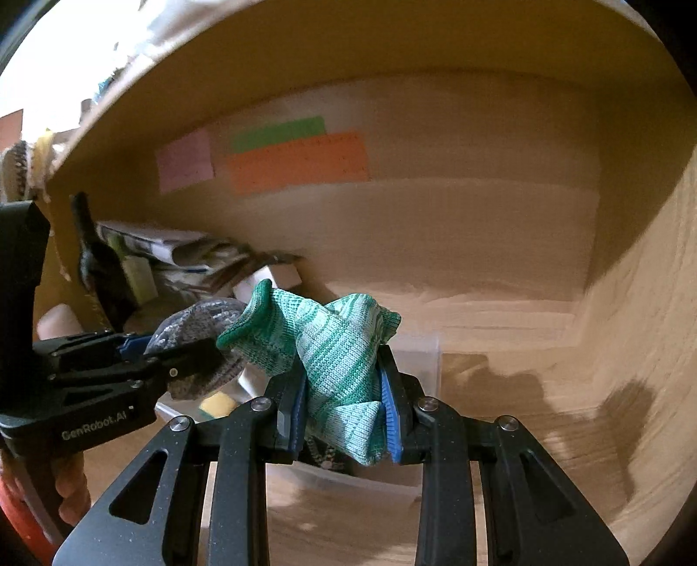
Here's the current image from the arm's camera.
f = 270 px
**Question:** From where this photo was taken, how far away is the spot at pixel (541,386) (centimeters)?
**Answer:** 24.1 cm.

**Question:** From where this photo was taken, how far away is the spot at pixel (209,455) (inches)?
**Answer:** 2.5 in.

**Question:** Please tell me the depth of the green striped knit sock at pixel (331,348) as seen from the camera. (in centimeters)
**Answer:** 10.0 cm.

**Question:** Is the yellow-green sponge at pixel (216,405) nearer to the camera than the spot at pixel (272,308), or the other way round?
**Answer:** The spot at pixel (272,308).

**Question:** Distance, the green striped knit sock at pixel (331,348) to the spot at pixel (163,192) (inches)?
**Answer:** 19.0 in.

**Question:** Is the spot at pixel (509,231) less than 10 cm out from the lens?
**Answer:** No.

